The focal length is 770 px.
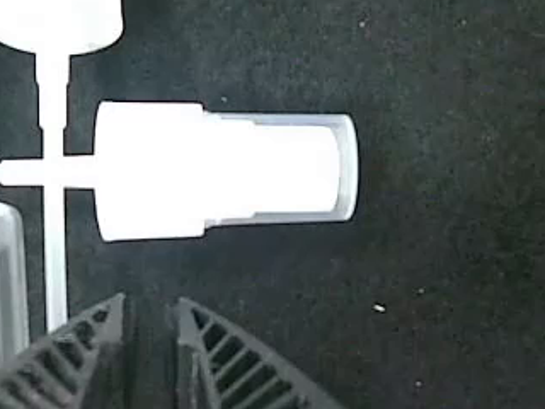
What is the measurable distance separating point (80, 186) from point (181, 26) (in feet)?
0.130

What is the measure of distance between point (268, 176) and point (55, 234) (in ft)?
0.151

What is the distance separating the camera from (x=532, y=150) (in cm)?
16.3

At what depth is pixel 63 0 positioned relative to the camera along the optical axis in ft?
0.451

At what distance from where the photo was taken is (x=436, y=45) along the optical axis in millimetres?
162

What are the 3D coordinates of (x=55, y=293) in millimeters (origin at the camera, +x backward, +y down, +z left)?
(-155, 18, 44)

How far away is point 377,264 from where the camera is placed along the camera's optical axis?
6.34 inches

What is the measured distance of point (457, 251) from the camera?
0.531 ft

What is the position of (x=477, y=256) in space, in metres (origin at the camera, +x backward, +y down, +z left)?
(-0.162, 0.011, -0.041)

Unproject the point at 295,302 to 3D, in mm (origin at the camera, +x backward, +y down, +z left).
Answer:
(-160, 20, -5)

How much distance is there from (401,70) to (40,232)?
0.267 feet

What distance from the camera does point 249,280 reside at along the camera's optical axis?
160 millimetres

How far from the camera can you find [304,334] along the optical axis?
160 millimetres

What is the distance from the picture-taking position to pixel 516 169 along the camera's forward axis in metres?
0.163

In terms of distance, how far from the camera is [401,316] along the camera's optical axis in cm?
16.1

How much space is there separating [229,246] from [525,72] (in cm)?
7.0

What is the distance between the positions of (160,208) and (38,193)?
31 millimetres

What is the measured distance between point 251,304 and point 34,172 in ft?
0.170
